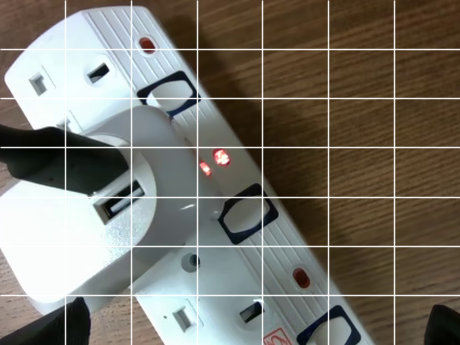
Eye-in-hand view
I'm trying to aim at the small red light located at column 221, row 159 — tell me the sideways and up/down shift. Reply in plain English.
I'd say 14 millimeters left and 27 millimeters up.

